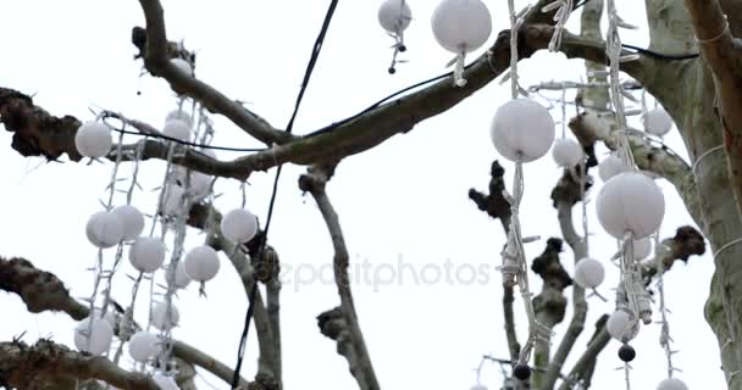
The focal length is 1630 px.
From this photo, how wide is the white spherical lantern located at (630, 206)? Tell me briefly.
Approximately 0.20 m.

